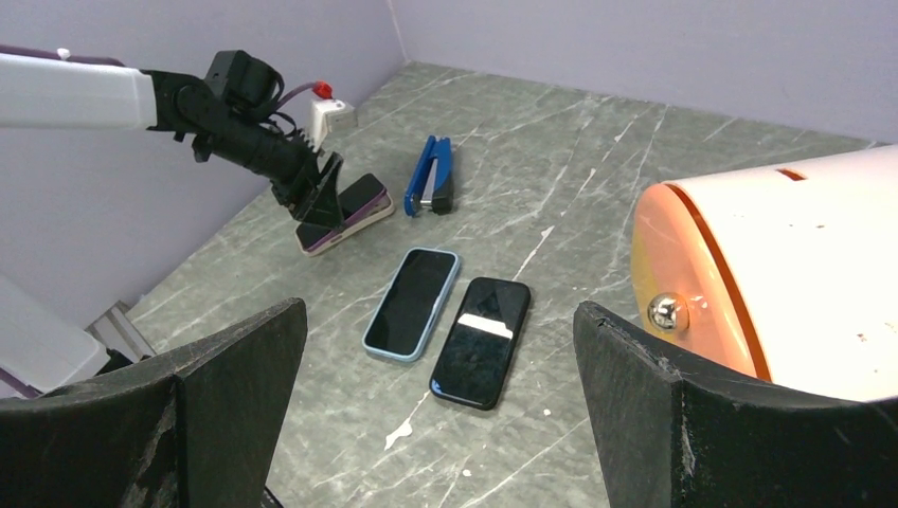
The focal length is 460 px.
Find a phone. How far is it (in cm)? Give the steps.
Pixel: (484, 333)
Edges: (460, 403), (500, 279)
Size in pixels = √((500 − 460)² + (403 − 279)²) = 130 px
Physical size ≈ 15.0 cm
Depth = focal length × physical size ÷ size in pixels = 460 × 15.0 ÷ 130 = 53.1 cm
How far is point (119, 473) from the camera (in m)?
0.068
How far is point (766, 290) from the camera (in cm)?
20.1
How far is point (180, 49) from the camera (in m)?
0.662
